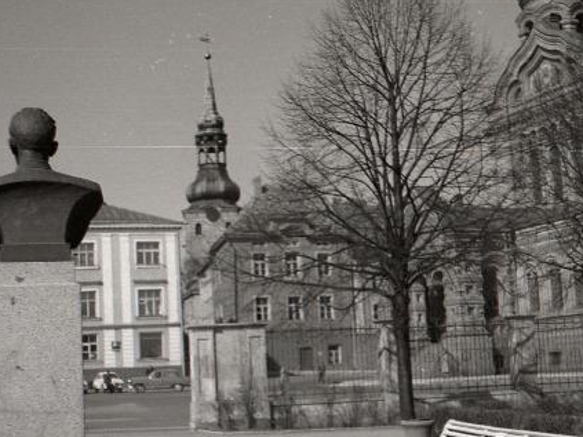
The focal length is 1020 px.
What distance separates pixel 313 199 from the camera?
21.3 meters

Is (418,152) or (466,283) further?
(466,283)

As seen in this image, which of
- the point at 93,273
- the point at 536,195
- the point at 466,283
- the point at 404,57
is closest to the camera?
the point at 404,57

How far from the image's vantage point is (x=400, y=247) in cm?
2037

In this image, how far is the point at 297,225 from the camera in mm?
22927

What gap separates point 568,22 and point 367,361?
36.3 m

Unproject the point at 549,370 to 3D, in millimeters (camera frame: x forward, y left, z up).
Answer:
(26567, -6617, -3906)

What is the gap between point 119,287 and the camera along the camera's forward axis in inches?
2551

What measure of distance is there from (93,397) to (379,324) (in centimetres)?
2765

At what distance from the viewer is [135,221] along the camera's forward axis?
65.6m

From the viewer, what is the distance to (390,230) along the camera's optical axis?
809 inches

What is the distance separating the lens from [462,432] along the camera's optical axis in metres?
13.6

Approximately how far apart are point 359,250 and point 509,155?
4.10 m

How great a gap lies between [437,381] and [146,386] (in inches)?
1260

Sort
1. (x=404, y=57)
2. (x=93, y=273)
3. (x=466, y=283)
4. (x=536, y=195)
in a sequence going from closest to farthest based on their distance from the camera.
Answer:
(x=404, y=57) → (x=536, y=195) → (x=466, y=283) → (x=93, y=273)

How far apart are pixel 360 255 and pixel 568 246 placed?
8.47 meters

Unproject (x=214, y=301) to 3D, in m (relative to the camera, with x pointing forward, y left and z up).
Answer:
(63.18, 4.78, -5.12)

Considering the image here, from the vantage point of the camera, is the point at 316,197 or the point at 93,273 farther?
the point at 93,273

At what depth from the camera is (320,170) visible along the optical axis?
69.1ft

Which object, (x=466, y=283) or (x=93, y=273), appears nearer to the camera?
(x=466, y=283)

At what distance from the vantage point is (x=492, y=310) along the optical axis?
58.0m

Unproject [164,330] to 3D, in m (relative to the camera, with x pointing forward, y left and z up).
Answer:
(65.11, 8.12, -7.15)

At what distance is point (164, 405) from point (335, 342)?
66.9ft
